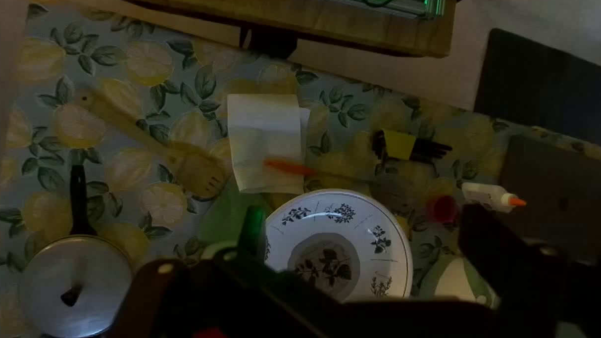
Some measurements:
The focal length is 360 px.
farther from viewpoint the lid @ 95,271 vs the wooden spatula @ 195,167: the wooden spatula
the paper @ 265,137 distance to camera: 66.3 cm
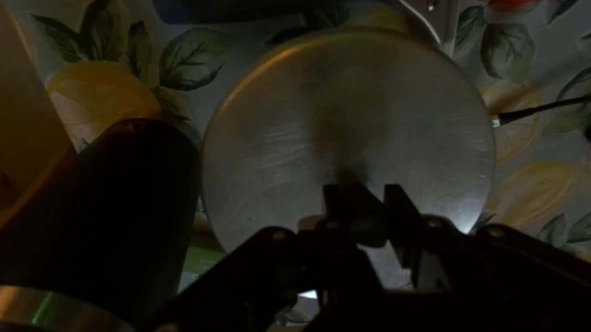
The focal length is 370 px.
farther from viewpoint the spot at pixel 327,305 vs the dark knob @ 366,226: the dark knob @ 366,226
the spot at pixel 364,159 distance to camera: 17.6 cm
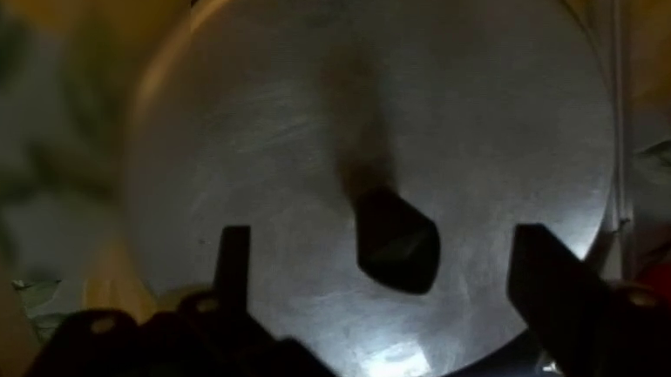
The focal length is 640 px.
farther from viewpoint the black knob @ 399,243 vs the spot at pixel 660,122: the spot at pixel 660,122
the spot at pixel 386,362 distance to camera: 22.7 cm
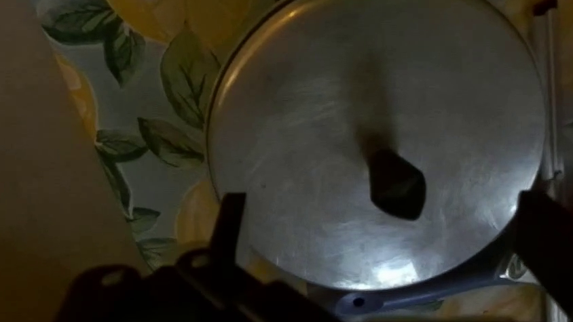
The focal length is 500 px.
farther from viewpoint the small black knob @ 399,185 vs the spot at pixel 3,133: the spot at pixel 3,133
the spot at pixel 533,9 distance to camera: 25.9 cm
